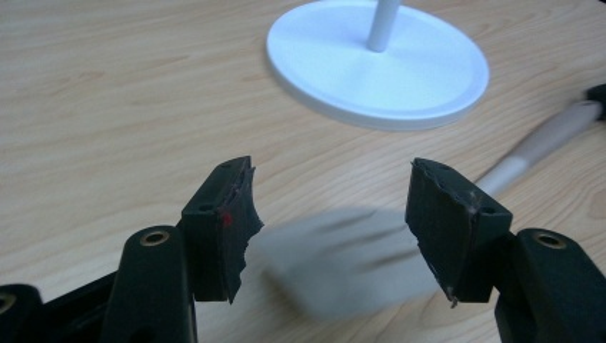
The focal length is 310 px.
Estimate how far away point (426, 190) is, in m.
0.092
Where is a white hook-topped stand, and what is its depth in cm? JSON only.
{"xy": [375, 63], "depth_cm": 27.9}
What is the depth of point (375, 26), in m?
0.276
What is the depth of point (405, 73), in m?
0.272
